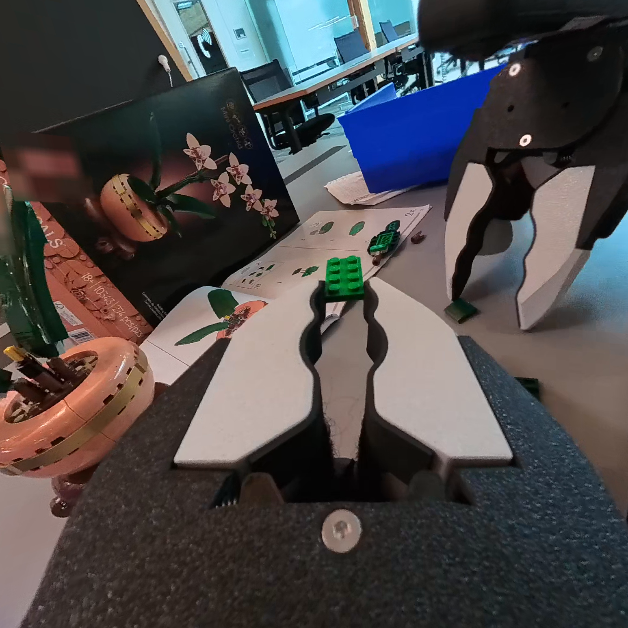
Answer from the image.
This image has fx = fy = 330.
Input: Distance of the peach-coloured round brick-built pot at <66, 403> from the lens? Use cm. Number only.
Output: 17.3
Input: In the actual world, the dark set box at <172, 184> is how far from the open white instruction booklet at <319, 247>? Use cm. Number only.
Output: 16.3
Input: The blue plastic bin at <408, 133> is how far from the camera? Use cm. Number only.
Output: 36.2
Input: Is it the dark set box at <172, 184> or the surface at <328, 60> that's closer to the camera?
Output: dark set box at <172, 184>
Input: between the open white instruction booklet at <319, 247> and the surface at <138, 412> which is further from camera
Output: open white instruction booklet at <319, 247>
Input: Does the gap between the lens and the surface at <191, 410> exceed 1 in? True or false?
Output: True.
